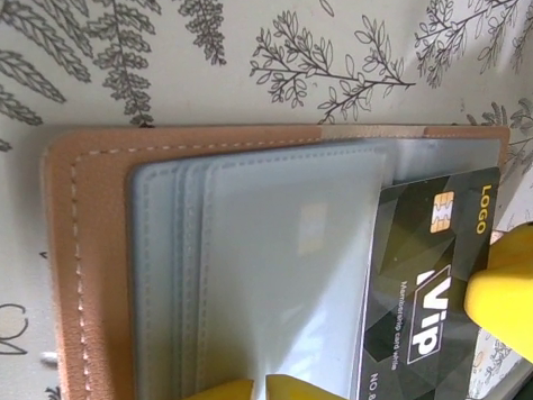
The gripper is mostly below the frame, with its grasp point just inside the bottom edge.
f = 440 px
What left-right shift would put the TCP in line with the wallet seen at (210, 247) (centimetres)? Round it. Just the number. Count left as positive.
1
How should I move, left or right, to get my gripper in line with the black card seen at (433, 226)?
right
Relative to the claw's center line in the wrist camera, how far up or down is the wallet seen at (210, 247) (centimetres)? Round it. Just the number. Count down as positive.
-3
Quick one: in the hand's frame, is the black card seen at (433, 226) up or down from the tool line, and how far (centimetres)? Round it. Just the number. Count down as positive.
-2
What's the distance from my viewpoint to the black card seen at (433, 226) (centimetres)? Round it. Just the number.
12
